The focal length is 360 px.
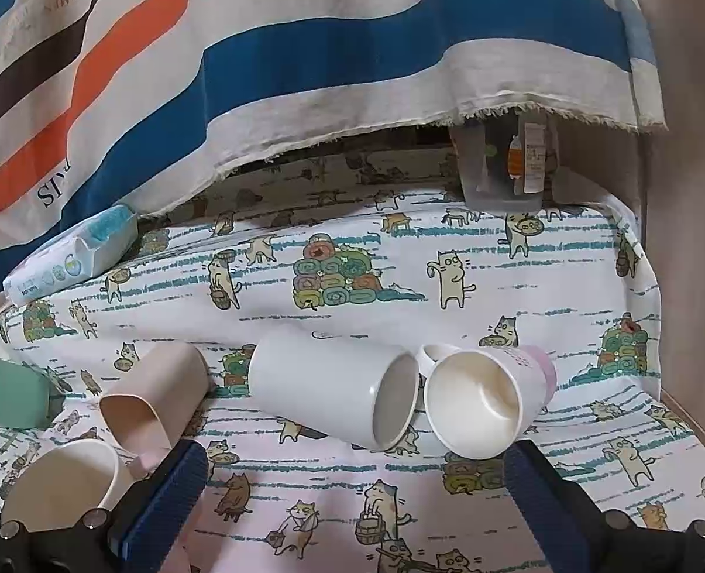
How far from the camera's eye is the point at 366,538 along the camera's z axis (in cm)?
17.2

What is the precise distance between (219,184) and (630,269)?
1.623 feet

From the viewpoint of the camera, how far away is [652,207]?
0.249 meters

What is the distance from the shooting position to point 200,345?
338 mm

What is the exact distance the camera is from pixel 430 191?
0.377m

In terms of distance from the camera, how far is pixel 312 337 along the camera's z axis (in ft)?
0.887

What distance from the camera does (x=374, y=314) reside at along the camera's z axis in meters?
0.314

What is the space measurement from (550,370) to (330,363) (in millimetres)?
188

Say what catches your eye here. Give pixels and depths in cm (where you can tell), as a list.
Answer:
- green cup (20, 394)
- wipes pack (70, 257): 31.1 cm
- cream-and-pink cup (480, 400): 29.0 cm
- beige square cup (155, 397): 25.4 cm
- white mug (333, 388): 23.4 cm

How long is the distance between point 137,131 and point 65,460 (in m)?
0.330

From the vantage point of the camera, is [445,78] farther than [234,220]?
No

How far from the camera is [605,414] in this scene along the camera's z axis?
10.02 inches

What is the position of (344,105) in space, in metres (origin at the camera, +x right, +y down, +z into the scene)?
(-0.007, -0.151, 0.272)

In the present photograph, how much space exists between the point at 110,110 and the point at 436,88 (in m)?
0.350

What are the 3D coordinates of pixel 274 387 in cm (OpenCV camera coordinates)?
(-5.9, 7.5, 25.9)

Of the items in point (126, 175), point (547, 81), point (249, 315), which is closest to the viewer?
point (547, 81)

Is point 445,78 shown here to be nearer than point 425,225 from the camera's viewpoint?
Yes

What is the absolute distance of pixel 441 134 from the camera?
44.1 centimetres
